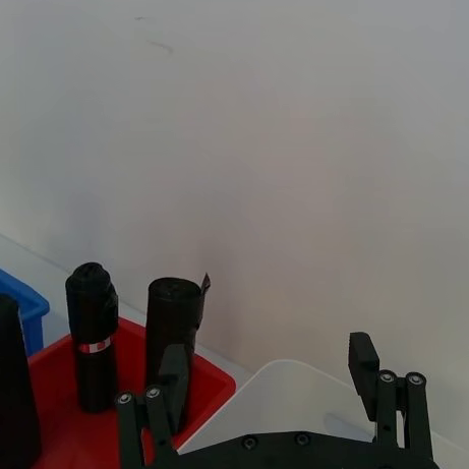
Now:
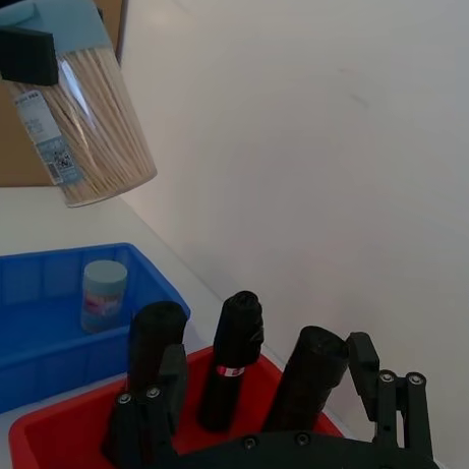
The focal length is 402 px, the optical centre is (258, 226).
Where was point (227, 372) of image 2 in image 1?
[91, 349]
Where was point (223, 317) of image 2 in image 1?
[69, 295]
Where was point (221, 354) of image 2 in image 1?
[79, 333]
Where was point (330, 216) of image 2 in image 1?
[168, 170]
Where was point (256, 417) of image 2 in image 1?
[143, 383]
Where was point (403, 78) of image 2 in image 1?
[195, 16]
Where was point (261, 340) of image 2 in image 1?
[115, 305]
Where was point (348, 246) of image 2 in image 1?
[192, 195]
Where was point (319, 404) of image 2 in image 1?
[187, 348]
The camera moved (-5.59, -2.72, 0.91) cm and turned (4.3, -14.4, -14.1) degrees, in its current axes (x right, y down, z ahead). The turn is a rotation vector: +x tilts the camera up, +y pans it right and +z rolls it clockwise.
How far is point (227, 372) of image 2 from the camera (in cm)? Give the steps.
Match in image 1: (91, 349)
Lens distortion: small
Without the rotation = (91, 349) rotated by (-4.3, 14.4, 14.1) degrees = (171, 341)
Shift in x = 171 − 227 = -56 px
Pixels from centre = 171 − 258 = -87 px
Depth = (focal length × move right − pixels from centre × move ahead) / shift = (402 × (-5.59) − (-87) × 0.91) / (-56) = (-2247.18 − (-79.17)) / (-56) = -2168.01 / (-56) = 38.7 cm
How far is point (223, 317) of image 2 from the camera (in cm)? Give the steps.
Match in image 1: (69, 295)
Lens distortion: small
Without the rotation = (69, 295) rotated by (-4.3, 14.4, 14.1) degrees = (166, 286)
Shift in x = 166 − 223 = -57 px
Pixels from centre = 166 − 258 = -92 px
Depth = (focal length × move right − pixels from centre × move ahead) / shift = (402 × (-5.59) − (-92) × 0.91) / (-57) = (-2247.18 − (-83.72)) / (-57) = -2163.46 / (-57) = 38.0 cm
